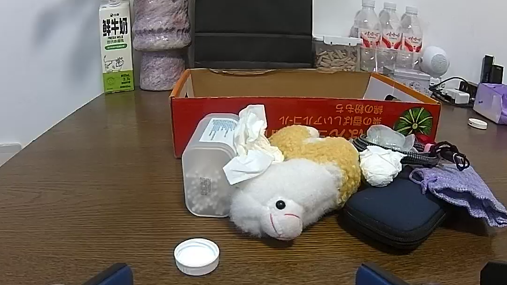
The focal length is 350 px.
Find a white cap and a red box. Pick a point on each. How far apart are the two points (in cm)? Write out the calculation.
White cap: at (197, 256), depth ≈ 22.9 cm
Red box: at (304, 114), depth ≈ 38.0 cm
Offset across the image ≈ 15.7 cm
Depth offset = 38.0 - 22.9 = 15.1 cm
Straight-line distance = sqrt(offset across the image^2 + depth offset^2) = sqrt(15.7^2 + 15.1^2) = 21.8 cm
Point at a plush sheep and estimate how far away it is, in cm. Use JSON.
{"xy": [295, 189], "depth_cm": 24.9}
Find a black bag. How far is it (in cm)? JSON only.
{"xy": [253, 5], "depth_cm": 68.9}
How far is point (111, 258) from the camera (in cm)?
23.8
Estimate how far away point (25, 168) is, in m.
0.385
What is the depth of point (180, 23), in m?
0.708
